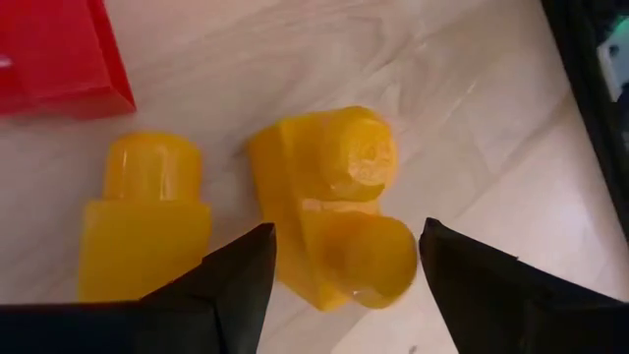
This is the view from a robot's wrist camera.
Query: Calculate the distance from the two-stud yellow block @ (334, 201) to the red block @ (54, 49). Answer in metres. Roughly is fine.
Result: Approximately 0.08 m.
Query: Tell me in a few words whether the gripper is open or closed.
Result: open
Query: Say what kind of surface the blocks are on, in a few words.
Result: a pale wood-look surface
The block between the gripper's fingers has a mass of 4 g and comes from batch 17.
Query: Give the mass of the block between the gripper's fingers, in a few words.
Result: 4 g
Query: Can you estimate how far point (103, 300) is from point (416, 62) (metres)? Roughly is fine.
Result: ~0.18 m
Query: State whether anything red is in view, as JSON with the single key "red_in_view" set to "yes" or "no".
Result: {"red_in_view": "yes"}
